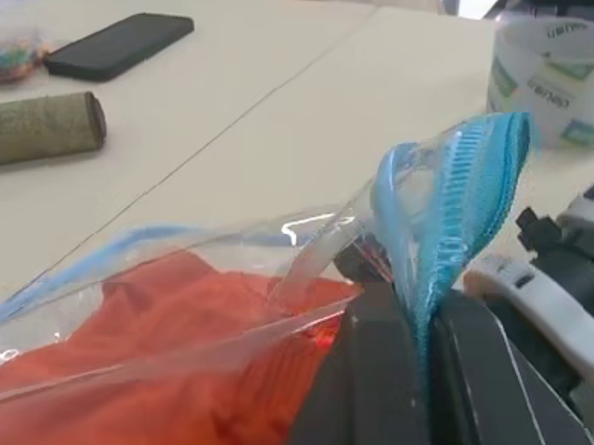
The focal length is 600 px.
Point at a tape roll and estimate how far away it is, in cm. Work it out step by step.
Location: (561, 69)
Opposite edges: (541, 139), (571, 18)
Apparent size = √((571 - 541)² + (139 - 18)²) = 125 px
Actual size ≈ 8.2 cm
Distance = focal length × actual size / apparent size = 600 × 8.2 / 125 = 39.4 cm
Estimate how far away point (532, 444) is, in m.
0.06
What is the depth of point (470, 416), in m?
0.06
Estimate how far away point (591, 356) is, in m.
0.14
